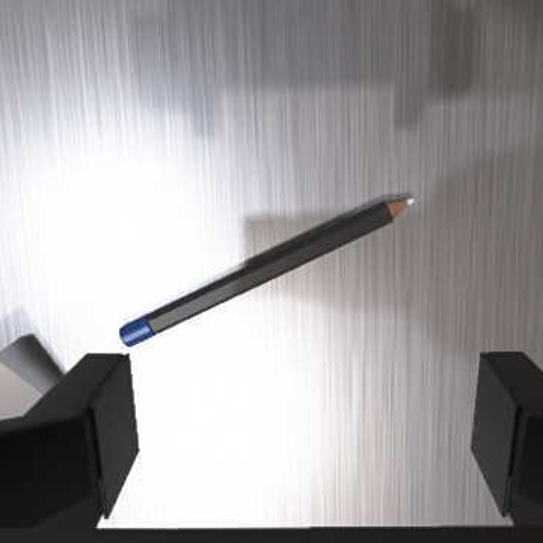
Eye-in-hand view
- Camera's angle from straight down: 10 deg
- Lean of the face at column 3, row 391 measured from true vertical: 69 deg
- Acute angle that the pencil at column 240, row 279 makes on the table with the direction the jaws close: 25 deg
